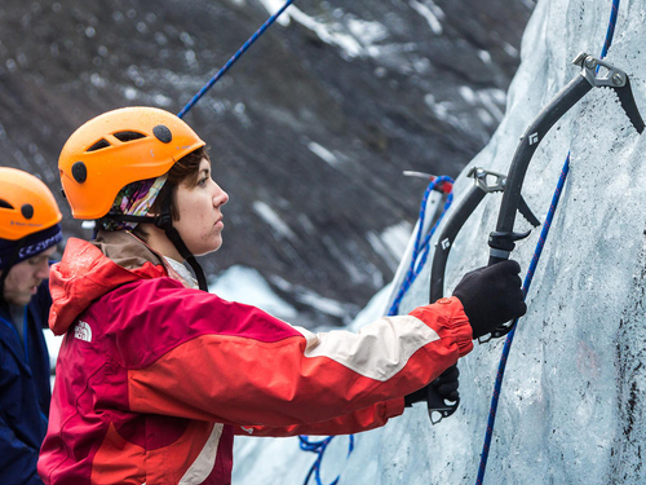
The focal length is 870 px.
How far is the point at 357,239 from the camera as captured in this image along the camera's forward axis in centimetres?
963

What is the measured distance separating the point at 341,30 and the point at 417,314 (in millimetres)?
12256

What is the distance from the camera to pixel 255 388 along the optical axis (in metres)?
1.54

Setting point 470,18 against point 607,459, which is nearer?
point 607,459

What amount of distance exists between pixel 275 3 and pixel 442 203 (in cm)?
1037

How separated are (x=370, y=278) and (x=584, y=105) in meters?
7.04

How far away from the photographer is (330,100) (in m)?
12.0

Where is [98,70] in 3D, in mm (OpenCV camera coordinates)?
(-2831, -2169, 10923)

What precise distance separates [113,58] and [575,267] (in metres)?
9.93

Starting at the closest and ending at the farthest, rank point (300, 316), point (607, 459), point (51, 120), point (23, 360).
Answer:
point (607, 459) → point (23, 360) → point (300, 316) → point (51, 120)

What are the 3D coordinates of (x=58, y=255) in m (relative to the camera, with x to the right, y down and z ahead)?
(-2.48, 0.12, 8.06)

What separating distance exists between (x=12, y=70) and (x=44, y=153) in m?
1.52

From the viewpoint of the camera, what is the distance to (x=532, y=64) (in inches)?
124

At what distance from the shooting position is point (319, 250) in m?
9.30

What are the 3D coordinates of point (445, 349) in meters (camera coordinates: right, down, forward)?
(0.23, 0.20, 1.62)

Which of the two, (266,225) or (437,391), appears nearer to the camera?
(437,391)

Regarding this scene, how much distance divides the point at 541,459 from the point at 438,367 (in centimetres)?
58

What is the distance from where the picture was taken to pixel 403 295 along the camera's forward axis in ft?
11.0

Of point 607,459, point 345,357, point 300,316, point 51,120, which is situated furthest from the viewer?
point 51,120

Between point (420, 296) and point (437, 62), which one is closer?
point (420, 296)

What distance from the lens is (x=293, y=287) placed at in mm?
8668

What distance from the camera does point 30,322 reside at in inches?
114

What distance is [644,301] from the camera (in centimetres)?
180
